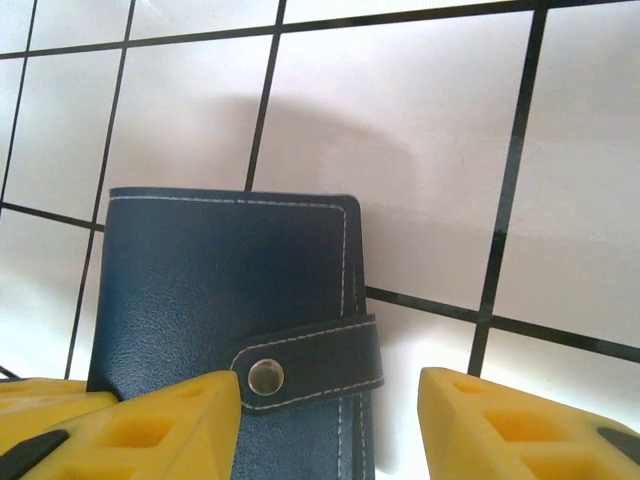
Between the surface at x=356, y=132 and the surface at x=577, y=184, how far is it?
7.4 cm
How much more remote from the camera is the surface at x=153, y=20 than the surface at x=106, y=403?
9.9 cm
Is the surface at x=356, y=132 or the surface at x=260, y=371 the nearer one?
the surface at x=260, y=371
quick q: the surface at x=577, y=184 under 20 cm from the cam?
yes
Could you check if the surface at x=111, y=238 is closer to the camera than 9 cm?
no
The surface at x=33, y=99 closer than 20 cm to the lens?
no
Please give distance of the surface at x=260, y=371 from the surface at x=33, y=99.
25.7 cm
